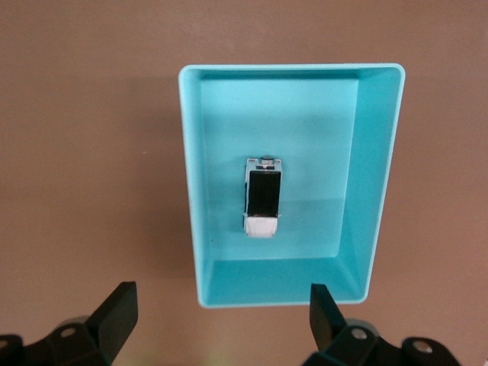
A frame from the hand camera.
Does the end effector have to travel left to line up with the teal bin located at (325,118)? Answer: No
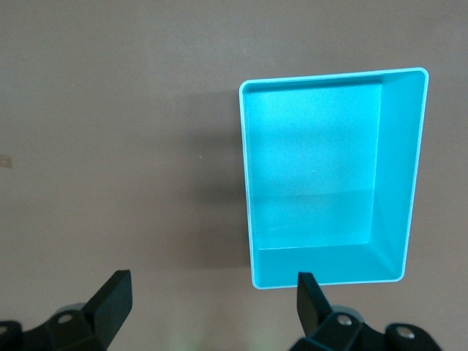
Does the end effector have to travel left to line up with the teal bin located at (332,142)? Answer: No
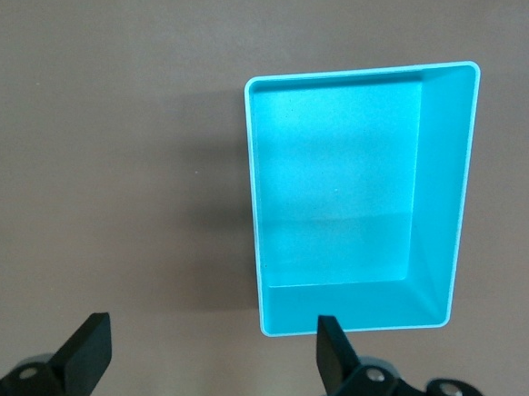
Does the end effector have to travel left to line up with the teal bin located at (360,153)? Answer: No
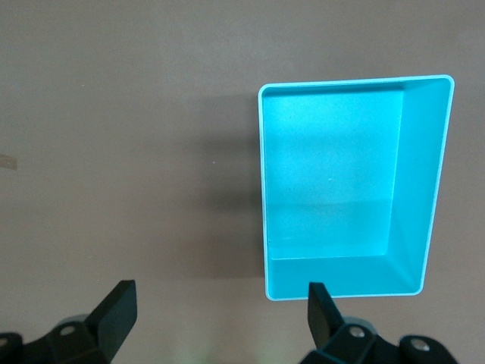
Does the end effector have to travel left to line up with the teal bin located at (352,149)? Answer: No
